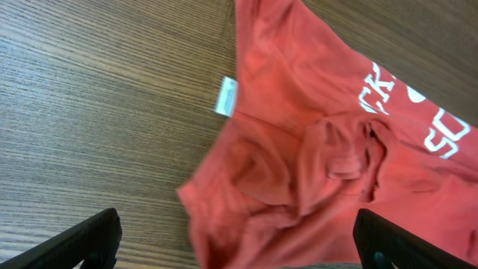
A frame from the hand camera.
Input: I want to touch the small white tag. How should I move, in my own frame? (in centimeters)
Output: left by 1.1; up by 0.7; forward by 13.7
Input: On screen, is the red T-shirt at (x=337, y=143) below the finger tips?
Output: no
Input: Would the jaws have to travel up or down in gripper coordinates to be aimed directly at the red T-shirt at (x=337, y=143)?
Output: down
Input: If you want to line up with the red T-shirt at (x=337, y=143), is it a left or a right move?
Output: right
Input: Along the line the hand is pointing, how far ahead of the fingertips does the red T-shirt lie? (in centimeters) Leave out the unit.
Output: 14.4
